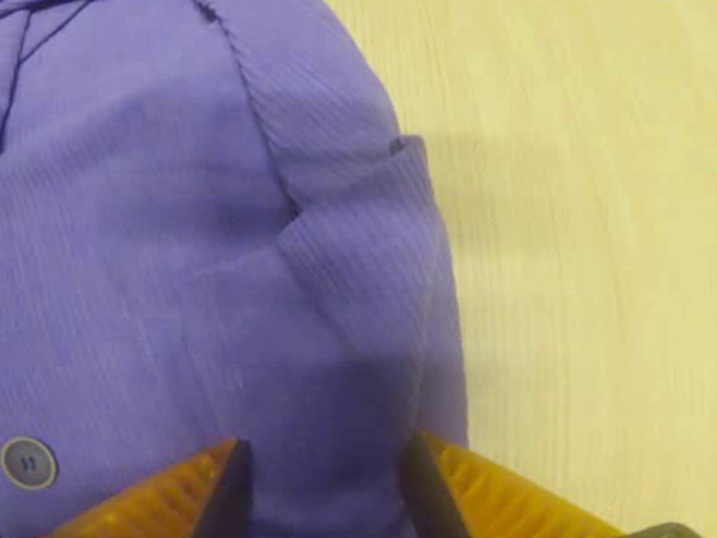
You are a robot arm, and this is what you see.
What's the camera's distance to the folded sleeve seen at (331, 188)? A rough figure will do.
Answer: 14 centimeters
Point (350, 497) is how far from the camera? A rough figure will do.
Answer: 13 centimeters
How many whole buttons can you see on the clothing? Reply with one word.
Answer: One
What's the camera's distance to point (331, 503)? A rough figure will do.
Answer: 13 centimeters
Work out how far the garment seen at (103, 218) is from the camera's viewpoint. A rough figure will do.
Answer: 15 centimeters
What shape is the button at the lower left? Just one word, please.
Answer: Round
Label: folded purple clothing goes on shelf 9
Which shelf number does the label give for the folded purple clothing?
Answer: The label says it goes on shelf 9.
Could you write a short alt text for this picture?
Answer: A purple ribbed garment lies on a pale wood-grain surface, with orange gripper fingers reaching in from below.
